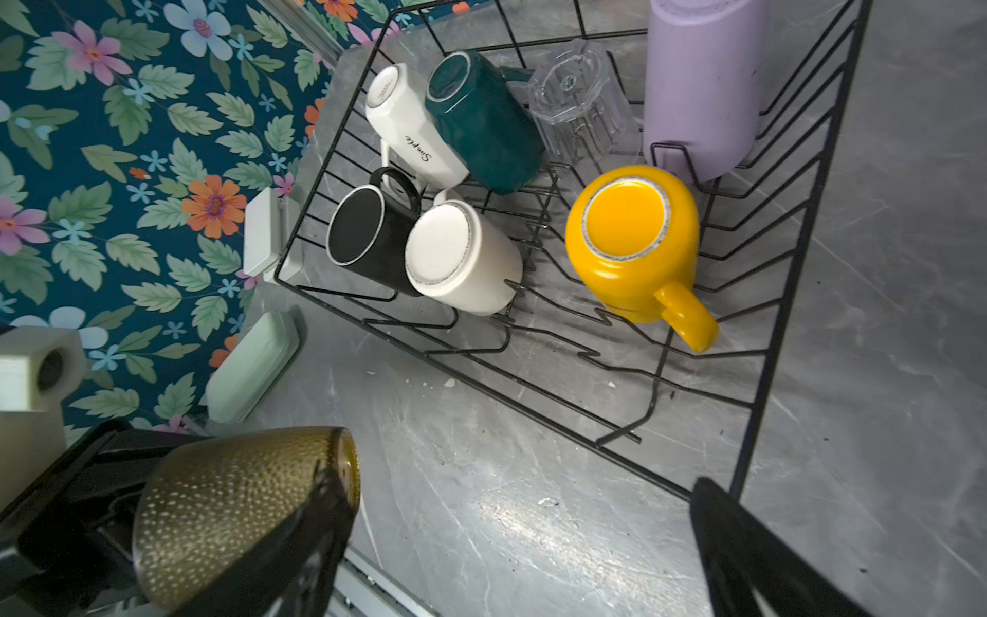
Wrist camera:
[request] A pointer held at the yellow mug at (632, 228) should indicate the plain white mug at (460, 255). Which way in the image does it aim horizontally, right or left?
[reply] left
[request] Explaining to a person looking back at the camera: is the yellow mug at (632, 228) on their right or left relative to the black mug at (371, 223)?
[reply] left
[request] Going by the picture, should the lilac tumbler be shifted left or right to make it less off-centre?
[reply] left
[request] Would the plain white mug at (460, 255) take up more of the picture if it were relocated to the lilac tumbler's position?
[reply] yes
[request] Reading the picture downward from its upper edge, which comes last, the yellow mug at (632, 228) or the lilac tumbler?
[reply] the yellow mug
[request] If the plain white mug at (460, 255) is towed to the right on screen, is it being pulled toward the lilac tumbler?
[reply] yes
